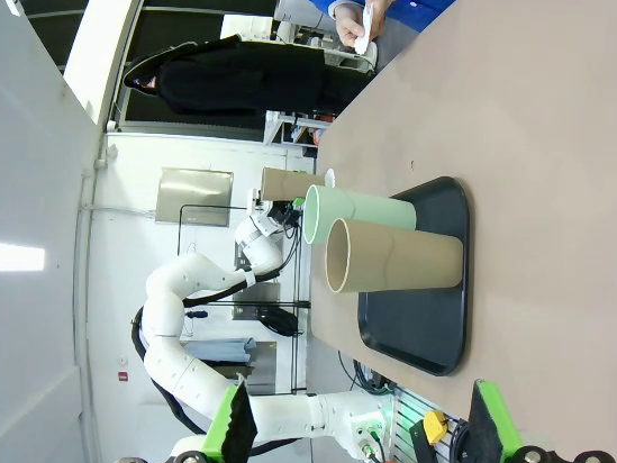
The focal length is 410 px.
Do you know how wide the tan cup seen at [369, 256] is? Measure in cm. Number only.
6.9
Between the mint cup seen at [326, 203] and the tan cup seen at [369, 256], which is further from where the shot was taken?
mint cup
Along its longest axis, how long is the tan cup seen at [369, 256]? Measure in cm. Number only.
16.8
